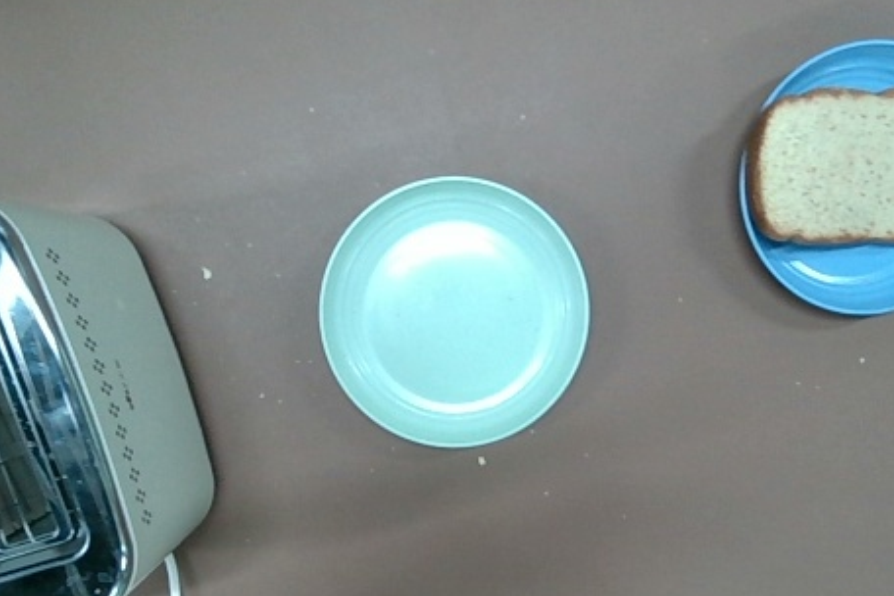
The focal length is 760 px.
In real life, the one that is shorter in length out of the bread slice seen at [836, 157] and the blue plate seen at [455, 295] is the bread slice.
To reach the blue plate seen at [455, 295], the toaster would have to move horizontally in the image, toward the right.
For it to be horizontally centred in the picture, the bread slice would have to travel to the left.
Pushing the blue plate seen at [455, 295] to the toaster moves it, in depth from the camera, closer
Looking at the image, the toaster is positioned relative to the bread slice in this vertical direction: down.
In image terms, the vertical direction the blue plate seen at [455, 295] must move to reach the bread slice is up.
